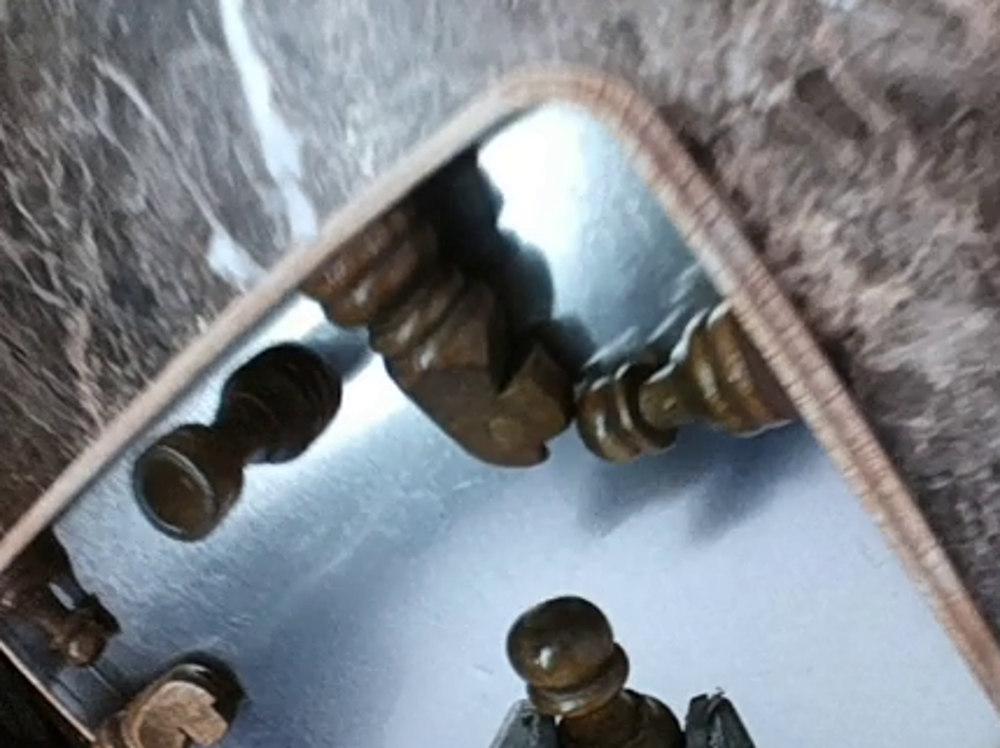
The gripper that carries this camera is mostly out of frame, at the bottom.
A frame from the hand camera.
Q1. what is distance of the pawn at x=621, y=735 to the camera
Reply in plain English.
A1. It's 8.0 cm away.

